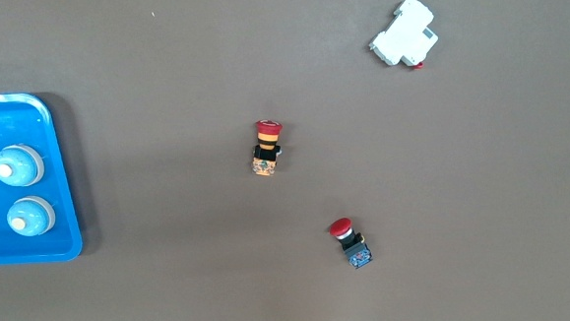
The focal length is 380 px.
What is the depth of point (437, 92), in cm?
55.0
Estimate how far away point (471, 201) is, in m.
0.600
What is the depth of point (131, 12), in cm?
52.5
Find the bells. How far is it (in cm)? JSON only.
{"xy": [18, 166], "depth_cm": 55.5}
